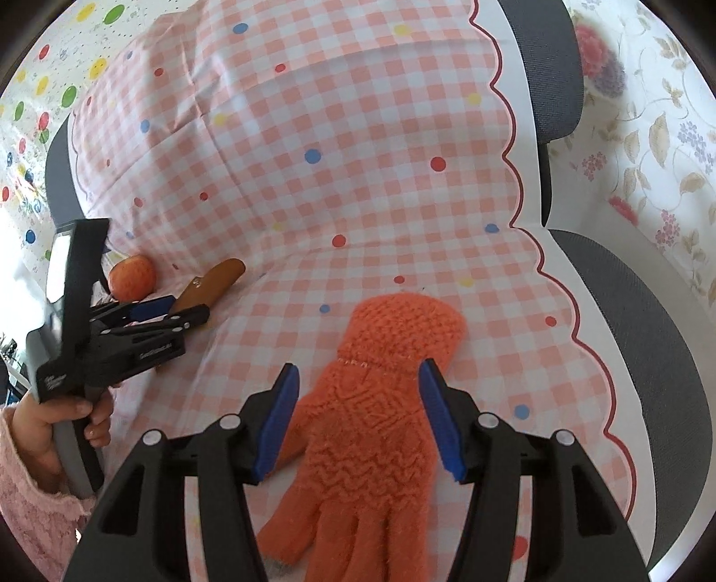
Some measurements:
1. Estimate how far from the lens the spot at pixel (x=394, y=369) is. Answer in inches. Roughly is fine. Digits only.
6
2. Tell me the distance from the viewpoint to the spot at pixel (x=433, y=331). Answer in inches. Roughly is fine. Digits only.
6
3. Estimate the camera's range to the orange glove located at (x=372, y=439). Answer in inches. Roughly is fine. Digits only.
5
